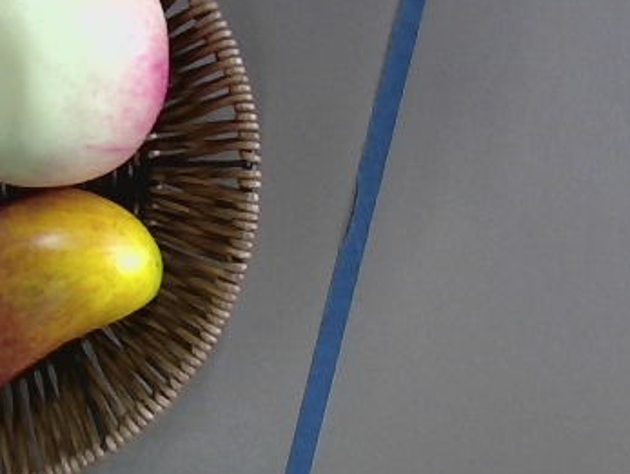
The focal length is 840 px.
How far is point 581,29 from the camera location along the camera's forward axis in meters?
0.339

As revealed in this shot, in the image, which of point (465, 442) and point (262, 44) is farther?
point (465, 442)

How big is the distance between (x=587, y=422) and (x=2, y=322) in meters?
0.238

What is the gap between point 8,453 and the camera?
29.2cm

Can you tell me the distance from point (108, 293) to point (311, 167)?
0.098 m

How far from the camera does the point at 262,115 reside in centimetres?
32.5

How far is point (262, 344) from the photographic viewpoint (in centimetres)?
33.4

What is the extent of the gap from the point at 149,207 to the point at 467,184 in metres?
0.125

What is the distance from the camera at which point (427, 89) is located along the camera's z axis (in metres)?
0.333

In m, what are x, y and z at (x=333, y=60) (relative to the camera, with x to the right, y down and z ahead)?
(0.007, -0.067, 0.327)

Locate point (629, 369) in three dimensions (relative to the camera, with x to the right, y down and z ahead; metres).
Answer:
(0.129, 0.055, 0.356)

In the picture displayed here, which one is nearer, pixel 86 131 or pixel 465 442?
pixel 86 131

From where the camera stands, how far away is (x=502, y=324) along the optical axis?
0.347 meters

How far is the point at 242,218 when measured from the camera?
286 millimetres

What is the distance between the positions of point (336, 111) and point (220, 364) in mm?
109

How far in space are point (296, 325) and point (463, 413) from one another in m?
0.079

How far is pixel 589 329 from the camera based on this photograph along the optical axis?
1.155 ft

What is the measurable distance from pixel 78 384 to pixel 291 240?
9.8 cm

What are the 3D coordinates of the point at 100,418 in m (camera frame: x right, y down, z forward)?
(-0.077, 0.065, 0.294)

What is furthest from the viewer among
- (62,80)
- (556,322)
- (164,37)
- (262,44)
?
(556,322)

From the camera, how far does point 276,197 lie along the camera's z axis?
0.329 meters

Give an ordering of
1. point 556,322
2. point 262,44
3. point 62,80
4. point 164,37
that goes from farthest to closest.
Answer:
point 556,322 > point 262,44 > point 164,37 > point 62,80

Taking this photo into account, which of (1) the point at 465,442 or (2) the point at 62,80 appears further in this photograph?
(1) the point at 465,442
